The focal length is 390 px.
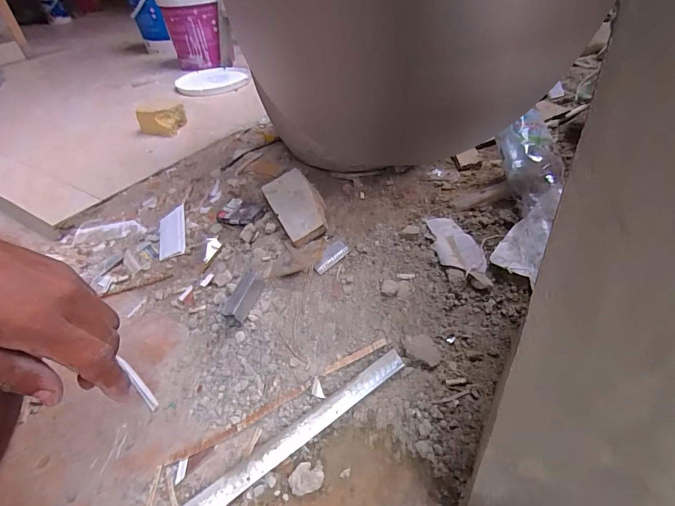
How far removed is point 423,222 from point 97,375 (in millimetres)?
579

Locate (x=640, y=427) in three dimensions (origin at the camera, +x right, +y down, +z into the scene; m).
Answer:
(0.154, 0.089, 0.194)

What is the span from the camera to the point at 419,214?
743 millimetres

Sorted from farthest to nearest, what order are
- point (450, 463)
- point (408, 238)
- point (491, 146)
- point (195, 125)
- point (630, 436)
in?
point (195, 125) > point (491, 146) > point (408, 238) > point (450, 463) > point (630, 436)

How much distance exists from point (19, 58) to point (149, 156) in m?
1.593

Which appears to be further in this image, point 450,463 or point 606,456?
point 450,463

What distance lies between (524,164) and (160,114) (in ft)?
3.403

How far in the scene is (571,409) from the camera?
0.214m

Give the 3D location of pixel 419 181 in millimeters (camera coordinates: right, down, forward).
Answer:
(183, -160, 866)

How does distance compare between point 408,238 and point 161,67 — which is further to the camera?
point 161,67

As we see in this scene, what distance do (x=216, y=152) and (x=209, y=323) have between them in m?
0.592

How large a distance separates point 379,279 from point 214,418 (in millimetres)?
323

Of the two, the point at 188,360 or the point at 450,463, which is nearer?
the point at 450,463

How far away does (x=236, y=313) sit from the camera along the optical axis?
25.02 inches

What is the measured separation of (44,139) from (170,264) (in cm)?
83.6

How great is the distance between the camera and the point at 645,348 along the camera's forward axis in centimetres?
16.9

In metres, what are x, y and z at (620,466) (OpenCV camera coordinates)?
(0.160, 0.121, 0.216)

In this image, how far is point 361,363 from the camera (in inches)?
22.53

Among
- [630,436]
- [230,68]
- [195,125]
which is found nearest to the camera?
[630,436]

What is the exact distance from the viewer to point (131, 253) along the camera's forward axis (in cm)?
85.3

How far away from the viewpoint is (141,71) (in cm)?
173.9

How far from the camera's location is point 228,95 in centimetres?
143.9

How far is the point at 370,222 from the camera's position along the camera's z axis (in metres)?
0.753
